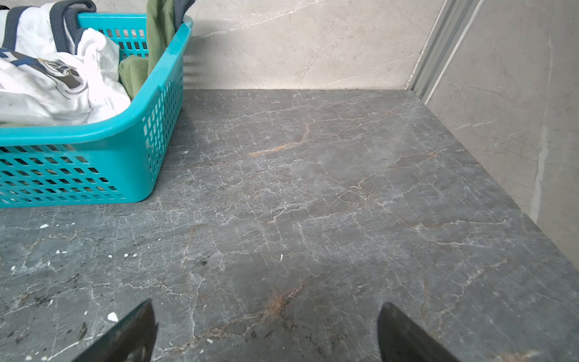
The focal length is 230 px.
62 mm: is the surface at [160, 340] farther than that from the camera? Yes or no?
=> Yes.
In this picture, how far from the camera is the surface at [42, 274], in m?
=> 0.166 m.
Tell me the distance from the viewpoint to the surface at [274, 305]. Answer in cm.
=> 17.3 cm.
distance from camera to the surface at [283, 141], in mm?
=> 308 mm.
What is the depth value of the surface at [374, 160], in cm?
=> 29.9 cm.
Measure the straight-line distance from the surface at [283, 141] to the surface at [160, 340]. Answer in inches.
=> 9.3 in.
